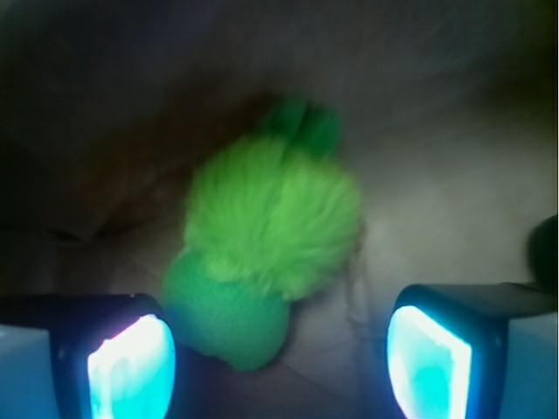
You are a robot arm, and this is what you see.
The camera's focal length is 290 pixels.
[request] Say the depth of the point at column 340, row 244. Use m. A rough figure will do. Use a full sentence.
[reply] The distance from the camera to the point at column 340, row 244 is 0.07 meters.
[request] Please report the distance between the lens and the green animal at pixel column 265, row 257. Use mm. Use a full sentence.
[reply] Seen from the camera, the green animal at pixel column 265, row 257 lies at a depth of 64 millimeters.
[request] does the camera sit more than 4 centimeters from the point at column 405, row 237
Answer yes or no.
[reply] yes
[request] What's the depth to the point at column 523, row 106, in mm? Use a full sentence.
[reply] The estimated depth of the point at column 523, row 106 from the camera is 93 millimeters.
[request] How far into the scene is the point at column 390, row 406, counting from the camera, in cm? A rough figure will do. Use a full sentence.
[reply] The point at column 390, row 406 has a depth from the camera of 8 centimeters.
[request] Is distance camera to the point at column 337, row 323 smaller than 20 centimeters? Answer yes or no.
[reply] yes
